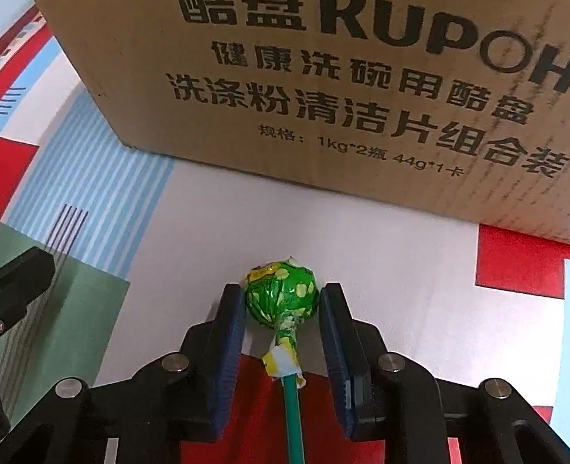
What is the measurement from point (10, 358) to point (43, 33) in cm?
30.4

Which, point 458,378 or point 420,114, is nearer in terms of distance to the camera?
point 420,114

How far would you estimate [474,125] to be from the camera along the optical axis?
8.9 cm

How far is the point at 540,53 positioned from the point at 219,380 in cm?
10.4

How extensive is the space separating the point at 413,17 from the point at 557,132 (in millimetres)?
54

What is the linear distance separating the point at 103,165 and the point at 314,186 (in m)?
0.115

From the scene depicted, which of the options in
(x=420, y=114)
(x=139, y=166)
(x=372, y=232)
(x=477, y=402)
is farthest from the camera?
(x=139, y=166)

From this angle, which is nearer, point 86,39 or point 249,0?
point 249,0

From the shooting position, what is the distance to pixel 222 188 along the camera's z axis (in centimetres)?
16.3

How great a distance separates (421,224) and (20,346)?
0.200 meters

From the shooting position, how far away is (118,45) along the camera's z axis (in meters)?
0.100

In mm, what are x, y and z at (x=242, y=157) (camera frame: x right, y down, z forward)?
(-18, -31, 147)

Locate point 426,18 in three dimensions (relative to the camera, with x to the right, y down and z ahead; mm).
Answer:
(31, -46, 64)

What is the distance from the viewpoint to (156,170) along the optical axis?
171 mm

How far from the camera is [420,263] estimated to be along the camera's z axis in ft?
0.460

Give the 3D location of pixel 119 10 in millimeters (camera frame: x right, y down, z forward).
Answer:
(-50, -65, 85)

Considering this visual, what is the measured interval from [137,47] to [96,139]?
4.19 inches

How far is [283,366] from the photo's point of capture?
9.3 cm

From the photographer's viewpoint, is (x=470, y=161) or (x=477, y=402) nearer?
(x=477, y=402)

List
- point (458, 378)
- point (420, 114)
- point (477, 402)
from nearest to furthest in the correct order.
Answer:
1. point (477, 402)
2. point (420, 114)
3. point (458, 378)

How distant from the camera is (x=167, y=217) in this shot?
160mm

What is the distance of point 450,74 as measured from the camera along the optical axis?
76 millimetres

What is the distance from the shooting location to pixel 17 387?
131 millimetres
